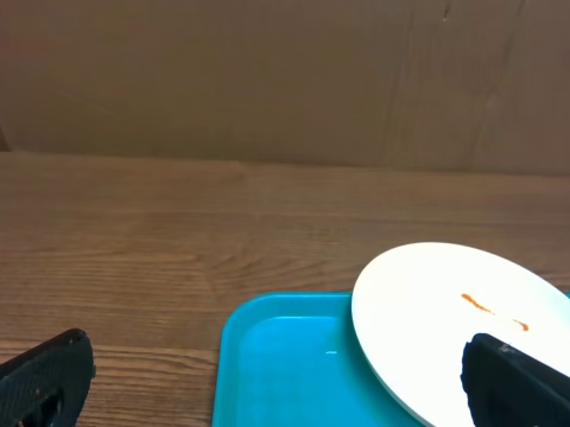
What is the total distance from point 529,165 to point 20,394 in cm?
71.8

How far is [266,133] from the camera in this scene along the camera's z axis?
1.955ft

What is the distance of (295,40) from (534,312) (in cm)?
42.4

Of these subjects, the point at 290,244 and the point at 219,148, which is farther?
the point at 219,148

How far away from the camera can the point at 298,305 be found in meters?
0.326

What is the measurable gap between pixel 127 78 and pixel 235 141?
0.597 feet

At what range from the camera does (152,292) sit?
34.7cm

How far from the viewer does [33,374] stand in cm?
7.2

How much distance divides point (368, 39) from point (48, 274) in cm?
47.5

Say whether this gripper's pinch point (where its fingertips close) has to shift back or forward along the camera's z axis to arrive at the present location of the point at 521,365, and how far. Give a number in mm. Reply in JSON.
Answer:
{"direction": "back", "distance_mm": 19}

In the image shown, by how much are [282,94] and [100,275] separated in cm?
35.3

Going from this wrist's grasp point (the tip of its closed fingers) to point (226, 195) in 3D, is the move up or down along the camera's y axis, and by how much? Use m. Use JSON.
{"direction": "up", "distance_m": 0.059}

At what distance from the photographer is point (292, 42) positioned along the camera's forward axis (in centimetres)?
52.5

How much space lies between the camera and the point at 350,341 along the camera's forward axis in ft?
1.012

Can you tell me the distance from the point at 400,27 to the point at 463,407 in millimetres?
456

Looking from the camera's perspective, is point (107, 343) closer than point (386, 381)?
No

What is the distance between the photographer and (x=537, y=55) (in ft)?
1.752

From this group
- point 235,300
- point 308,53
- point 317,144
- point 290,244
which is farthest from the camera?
point 317,144

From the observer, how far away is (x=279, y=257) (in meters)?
0.400

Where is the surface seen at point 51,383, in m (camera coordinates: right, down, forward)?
(-0.048, 0.035, 0.078)

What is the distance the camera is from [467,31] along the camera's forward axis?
0.516 m

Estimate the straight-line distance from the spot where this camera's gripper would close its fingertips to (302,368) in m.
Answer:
0.206

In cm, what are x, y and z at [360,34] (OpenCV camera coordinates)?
(10.1, -24.0, 51.8)

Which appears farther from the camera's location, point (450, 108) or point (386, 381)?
point (450, 108)

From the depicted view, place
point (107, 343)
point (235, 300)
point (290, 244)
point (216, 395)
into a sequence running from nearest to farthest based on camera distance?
1. point (216, 395)
2. point (107, 343)
3. point (235, 300)
4. point (290, 244)

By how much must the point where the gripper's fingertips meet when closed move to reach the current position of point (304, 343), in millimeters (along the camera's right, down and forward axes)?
(18, 68, 208)

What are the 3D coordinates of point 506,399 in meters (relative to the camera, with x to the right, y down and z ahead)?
(0.046, 0.038, 0.080)
